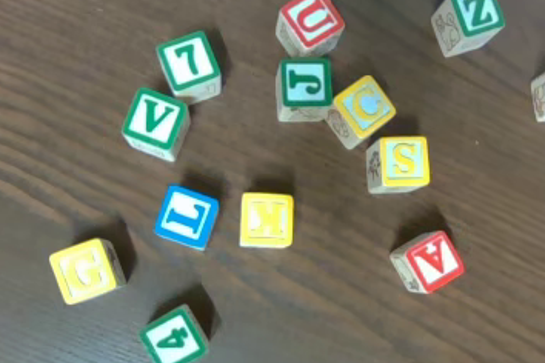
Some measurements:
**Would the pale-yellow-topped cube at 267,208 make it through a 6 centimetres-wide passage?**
Yes.

